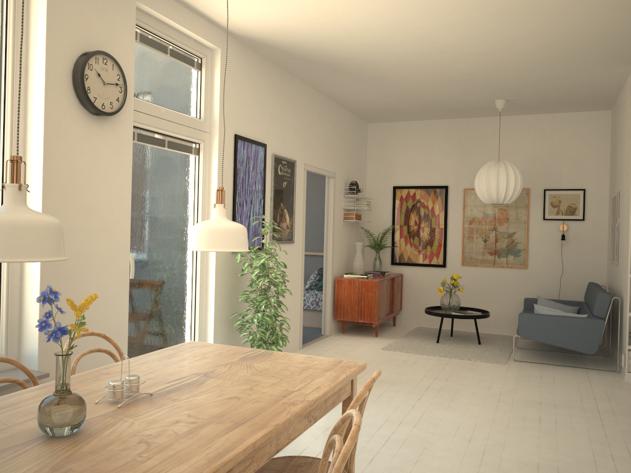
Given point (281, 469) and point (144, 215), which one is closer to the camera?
point (281, 469)

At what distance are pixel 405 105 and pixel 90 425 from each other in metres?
6.00

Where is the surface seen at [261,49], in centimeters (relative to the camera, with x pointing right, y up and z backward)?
(-48, 162, -484)

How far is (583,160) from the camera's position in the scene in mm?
6912

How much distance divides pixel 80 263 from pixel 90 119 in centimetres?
84

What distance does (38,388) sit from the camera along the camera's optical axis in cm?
181

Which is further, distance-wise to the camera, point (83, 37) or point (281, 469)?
point (83, 37)

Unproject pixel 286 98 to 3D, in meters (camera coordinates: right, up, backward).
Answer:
(-0.30, 1.35, -5.51)

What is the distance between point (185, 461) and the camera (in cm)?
128

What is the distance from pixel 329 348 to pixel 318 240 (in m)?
2.52

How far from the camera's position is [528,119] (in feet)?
23.5

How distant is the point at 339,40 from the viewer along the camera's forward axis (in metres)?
4.56

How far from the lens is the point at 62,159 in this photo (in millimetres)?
2993

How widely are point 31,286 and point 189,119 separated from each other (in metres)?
1.80

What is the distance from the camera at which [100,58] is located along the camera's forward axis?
314 cm

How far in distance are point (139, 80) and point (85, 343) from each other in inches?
69.5

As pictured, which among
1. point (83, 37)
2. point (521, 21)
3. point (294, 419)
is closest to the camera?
point (294, 419)

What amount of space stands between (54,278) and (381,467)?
207 cm

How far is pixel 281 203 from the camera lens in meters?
5.43

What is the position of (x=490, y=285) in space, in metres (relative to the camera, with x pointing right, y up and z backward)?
(2.35, -0.71, -7.34)

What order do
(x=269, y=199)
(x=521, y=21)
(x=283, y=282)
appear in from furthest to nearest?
(x=269, y=199) > (x=283, y=282) > (x=521, y=21)

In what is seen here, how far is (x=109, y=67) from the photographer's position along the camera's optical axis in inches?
126

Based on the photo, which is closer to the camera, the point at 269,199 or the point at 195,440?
the point at 195,440
